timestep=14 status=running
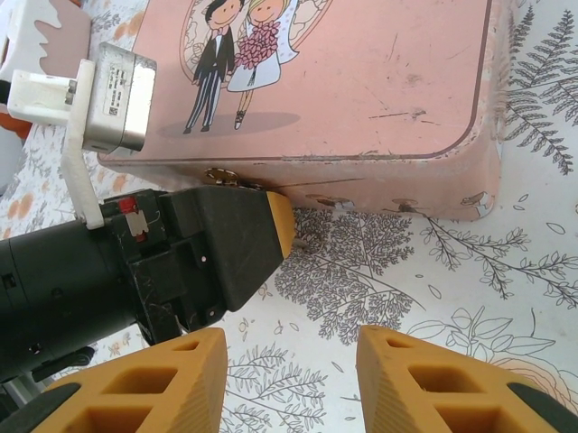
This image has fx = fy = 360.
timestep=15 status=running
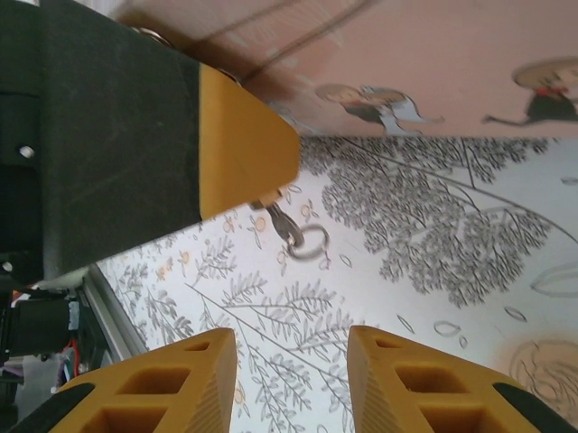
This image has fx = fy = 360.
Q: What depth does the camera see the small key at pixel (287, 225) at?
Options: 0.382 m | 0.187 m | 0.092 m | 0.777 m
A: 0.187 m
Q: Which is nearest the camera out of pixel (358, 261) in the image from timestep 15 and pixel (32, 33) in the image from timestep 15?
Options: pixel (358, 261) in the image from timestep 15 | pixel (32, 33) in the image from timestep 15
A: pixel (32, 33) in the image from timestep 15
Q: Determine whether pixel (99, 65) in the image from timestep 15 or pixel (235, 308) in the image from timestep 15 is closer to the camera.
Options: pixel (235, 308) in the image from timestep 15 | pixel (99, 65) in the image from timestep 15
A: pixel (99, 65) in the image from timestep 15
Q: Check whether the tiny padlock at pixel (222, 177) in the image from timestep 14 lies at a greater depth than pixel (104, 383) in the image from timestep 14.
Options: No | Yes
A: Yes
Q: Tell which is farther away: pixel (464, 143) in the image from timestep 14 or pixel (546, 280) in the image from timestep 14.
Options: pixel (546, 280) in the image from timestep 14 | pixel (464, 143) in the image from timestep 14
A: pixel (546, 280) in the image from timestep 14
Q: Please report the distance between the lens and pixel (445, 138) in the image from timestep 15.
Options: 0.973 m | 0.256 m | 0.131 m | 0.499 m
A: 0.131 m
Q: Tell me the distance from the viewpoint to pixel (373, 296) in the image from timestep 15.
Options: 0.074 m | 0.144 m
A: 0.144 m
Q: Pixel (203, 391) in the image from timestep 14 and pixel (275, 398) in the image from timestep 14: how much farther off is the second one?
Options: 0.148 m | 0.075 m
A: 0.148 m
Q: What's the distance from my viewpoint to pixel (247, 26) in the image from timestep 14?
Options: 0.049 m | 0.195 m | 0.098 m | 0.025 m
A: 0.195 m
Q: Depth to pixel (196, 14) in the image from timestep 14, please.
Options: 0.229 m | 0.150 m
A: 0.229 m
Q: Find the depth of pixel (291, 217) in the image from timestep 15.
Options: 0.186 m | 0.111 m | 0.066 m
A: 0.186 m
